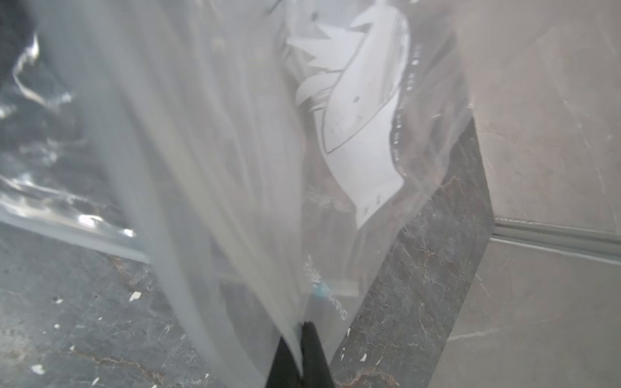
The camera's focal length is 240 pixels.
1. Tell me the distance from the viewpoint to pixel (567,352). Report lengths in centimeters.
37.5
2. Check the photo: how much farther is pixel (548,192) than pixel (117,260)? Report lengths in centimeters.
30.3
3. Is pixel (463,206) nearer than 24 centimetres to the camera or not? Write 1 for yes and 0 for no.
0
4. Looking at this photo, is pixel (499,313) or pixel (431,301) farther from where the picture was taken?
pixel (499,313)
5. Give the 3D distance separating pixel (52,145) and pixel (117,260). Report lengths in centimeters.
6.1
